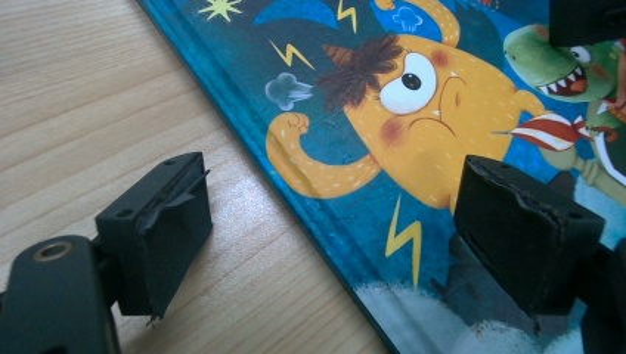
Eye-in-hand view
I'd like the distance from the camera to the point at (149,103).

11.5 centimetres

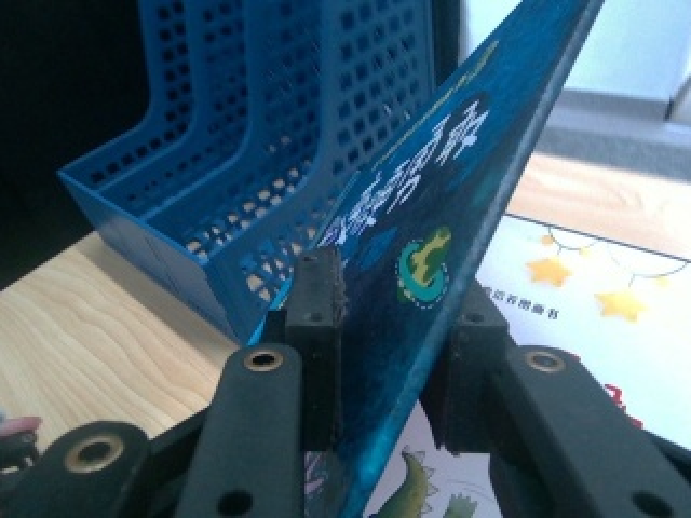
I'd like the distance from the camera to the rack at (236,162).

38.0 centimetres

